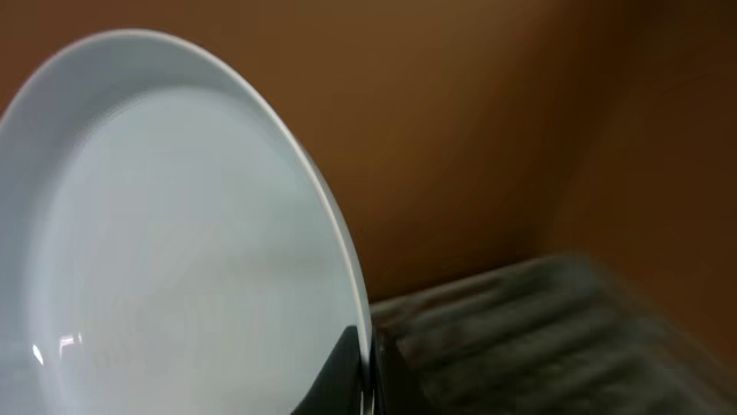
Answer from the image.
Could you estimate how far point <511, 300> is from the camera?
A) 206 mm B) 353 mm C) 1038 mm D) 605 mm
D
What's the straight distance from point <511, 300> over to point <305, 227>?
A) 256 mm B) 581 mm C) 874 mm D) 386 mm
B
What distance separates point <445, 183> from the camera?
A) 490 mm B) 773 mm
A
